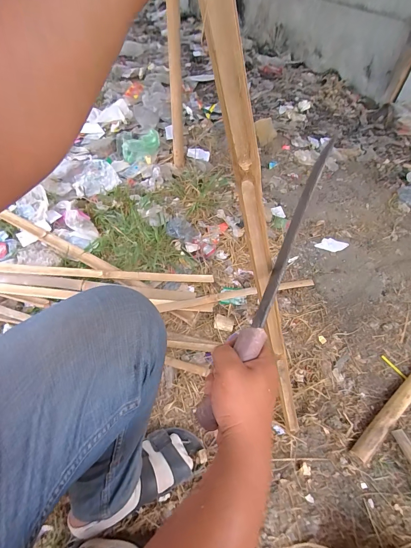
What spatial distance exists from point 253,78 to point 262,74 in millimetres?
117

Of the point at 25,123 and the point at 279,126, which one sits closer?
the point at 25,123

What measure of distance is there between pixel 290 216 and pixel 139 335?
892mm

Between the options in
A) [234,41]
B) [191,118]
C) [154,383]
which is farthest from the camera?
[191,118]

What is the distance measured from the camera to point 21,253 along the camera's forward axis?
913 millimetres

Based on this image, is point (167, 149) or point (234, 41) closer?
point (234, 41)

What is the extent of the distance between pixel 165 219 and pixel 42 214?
43.9cm

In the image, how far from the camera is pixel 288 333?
2.631 feet

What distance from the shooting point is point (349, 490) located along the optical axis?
57.5cm

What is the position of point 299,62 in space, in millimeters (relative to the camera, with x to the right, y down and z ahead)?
(675, -1521, 2050)

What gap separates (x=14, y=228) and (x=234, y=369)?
1037 millimetres

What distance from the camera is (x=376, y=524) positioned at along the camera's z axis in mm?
537

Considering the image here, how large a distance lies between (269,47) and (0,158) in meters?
2.741

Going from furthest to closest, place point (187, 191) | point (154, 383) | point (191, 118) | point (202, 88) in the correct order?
point (202, 88) > point (191, 118) > point (187, 191) > point (154, 383)

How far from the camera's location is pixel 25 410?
307mm

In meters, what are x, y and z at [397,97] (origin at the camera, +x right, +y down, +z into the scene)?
(1.032, -0.952, 1.533)

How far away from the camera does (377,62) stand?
160.4cm

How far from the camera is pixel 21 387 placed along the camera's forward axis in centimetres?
31.5

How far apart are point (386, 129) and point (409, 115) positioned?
0.340 ft

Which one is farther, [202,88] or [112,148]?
[202,88]

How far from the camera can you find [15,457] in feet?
0.964

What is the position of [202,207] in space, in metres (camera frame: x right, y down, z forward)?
(-0.011, -0.249, 1.060)

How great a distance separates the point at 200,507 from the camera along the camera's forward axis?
9.23 inches
